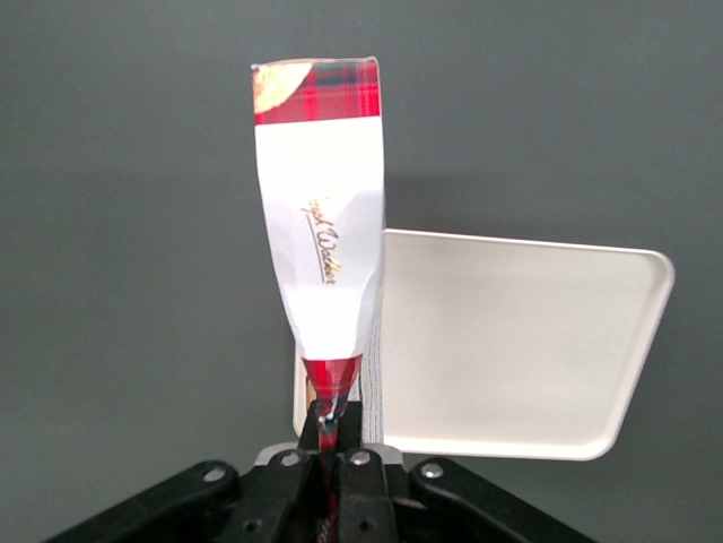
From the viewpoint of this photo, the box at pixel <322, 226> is 4.7in away.
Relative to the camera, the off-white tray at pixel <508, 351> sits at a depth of 16.8in.
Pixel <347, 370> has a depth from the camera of 5.1in.
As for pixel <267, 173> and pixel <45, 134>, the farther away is pixel <45, 134>.
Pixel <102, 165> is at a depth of 14.0in.
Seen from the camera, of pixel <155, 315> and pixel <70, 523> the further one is pixel <70, 523>.
